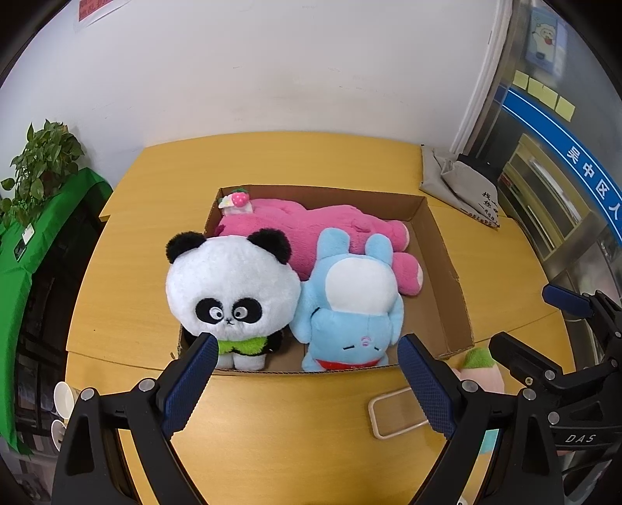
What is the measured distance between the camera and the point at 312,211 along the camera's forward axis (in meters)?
0.406

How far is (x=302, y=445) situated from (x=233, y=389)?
0.453 ft

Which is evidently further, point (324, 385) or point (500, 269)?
point (500, 269)

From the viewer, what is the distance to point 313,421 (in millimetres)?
309

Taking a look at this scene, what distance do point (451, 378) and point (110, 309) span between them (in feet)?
1.795

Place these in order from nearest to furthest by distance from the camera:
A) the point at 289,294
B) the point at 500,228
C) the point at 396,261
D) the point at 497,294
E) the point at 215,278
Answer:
the point at 215,278 < the point at 289,294 < the point at 396,261 < the point at 497,294 < the point at 500,228

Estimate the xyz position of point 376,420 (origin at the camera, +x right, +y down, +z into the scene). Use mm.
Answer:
(109, 242, 312)

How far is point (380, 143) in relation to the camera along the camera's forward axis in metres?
0.788

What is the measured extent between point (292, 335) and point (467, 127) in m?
1.079

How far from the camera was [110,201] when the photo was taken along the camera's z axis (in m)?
0.534

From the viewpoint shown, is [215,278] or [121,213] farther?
[121,213]

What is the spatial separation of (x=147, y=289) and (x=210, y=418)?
276 millimetres

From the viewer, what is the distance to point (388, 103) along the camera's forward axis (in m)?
0.692

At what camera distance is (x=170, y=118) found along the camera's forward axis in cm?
63.9

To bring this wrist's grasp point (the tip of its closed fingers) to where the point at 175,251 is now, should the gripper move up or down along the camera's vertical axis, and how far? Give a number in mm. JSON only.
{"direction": "up", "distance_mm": 54}

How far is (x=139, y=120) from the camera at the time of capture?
60.1 centimetres

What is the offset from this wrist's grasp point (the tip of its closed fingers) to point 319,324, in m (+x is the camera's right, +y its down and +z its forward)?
(0.015, 0.041, 0.181)

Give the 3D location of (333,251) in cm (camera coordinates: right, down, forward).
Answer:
(3.5, -2.3, 33.0)

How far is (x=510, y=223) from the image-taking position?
63.5cm

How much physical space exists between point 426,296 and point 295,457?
14.91 inches

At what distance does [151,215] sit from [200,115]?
1.444 ft

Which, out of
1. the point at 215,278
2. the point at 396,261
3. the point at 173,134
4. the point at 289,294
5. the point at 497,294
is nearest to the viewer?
the point at 215,278

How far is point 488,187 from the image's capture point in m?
0.634

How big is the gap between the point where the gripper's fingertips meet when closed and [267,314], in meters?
0.142

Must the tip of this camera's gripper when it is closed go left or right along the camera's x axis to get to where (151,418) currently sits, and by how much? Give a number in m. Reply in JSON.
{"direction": "left", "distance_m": 0.049}

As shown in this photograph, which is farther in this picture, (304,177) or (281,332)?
(304,177)

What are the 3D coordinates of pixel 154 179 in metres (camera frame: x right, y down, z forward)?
(-0.474, -0.272, 0.590)
